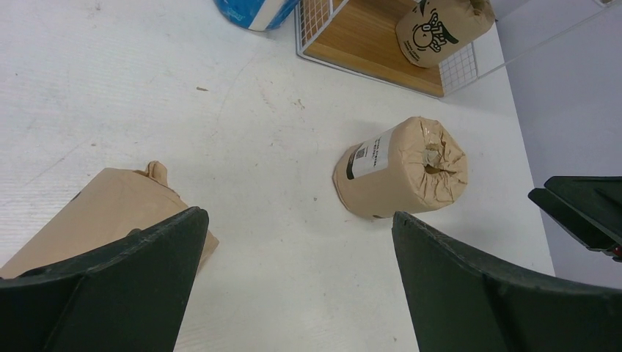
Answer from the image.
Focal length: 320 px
[request] Seen from the camera, would moving rightward make the gripper's sideways miss of the brown roll located at (400,171) worse?
[reply] no
[request] With y measured downward from the top of the image, whose center has the higher y number, the brown roll located at (400,171) or the blue paper towel roll located at (253,17)?
[reply] the brown roll
[request] If the picture were mirrored vertically, on which side of the blue paper towel roll located at (253,17) would the brown roll located at (400,171) show up, right or left?
[reply] right
[request] With image rows numbered from the top starting at zero, is the row number of the blue paper towel roll located at (253,17) smaller than that of the brown roll located at (400,171)?
[reply] yes
